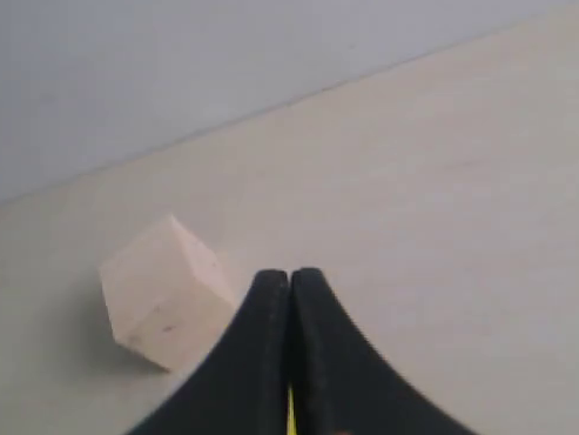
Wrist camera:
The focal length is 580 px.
Question: am i left of the small pale cube
Answer: No.

Question: How far in front of the end effector tip, along its axis, is the small pale cube?
Answer: 0.304 meters.

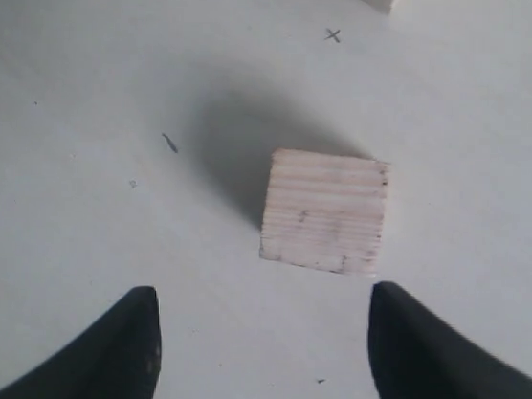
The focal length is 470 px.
Question: am i left of the small pale cube at 322,221
Answer: Yes.

Question: How far in front of the end effector tip, along its axis, is the small pale cube at 322,221?
Answer: 0.083 meters.

